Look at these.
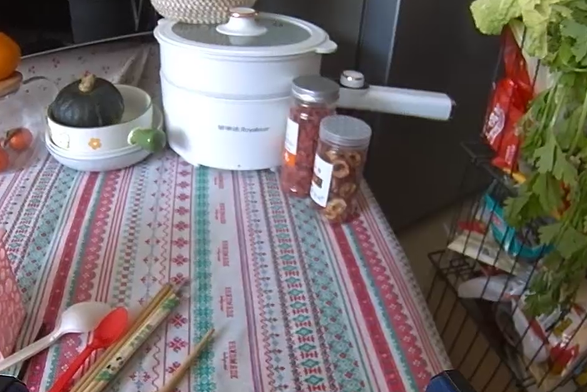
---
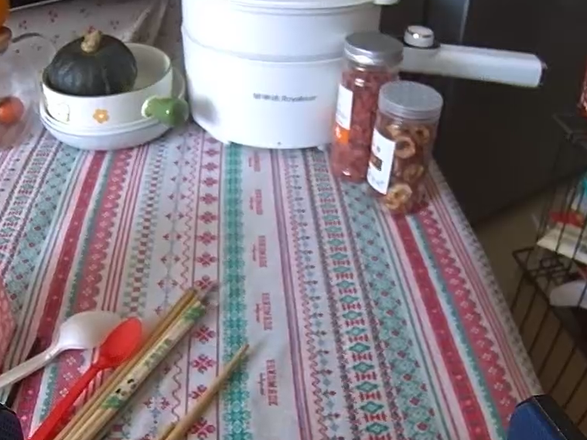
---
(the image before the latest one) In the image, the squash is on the left.
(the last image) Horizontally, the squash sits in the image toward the left.
